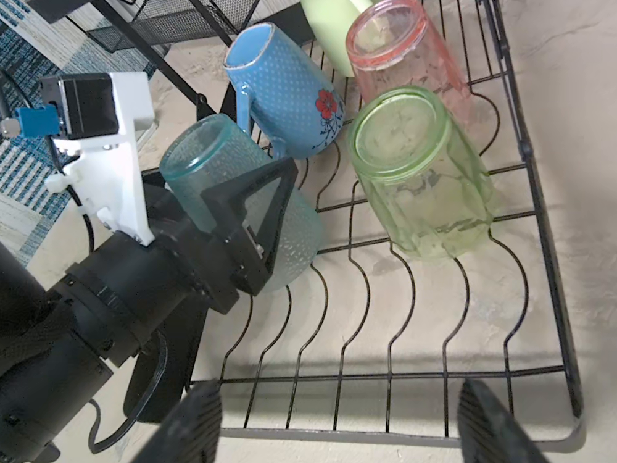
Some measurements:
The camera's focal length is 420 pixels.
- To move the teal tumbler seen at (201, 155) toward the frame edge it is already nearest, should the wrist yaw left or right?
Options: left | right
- right
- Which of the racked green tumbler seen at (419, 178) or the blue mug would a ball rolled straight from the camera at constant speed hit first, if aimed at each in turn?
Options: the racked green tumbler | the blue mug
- the racked green tumbler
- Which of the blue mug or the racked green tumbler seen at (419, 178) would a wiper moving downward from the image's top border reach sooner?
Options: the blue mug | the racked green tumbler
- the blue mug
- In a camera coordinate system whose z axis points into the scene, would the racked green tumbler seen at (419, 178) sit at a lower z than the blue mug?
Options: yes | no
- yes
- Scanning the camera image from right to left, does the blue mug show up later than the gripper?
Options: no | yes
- yes
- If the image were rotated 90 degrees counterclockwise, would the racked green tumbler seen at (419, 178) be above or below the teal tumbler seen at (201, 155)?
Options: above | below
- above
